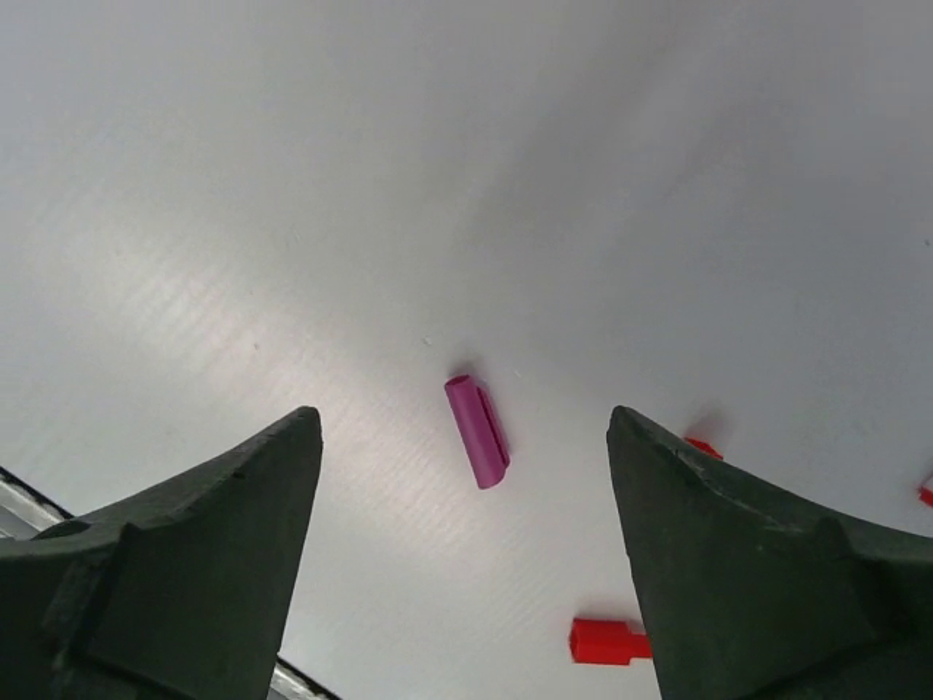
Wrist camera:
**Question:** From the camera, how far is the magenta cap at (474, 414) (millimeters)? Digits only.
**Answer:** 205

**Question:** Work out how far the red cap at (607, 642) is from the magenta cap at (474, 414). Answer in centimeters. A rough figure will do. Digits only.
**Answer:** 11

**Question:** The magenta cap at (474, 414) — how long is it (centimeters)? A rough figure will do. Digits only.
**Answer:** 4

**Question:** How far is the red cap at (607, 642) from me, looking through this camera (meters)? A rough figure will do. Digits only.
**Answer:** 0.23

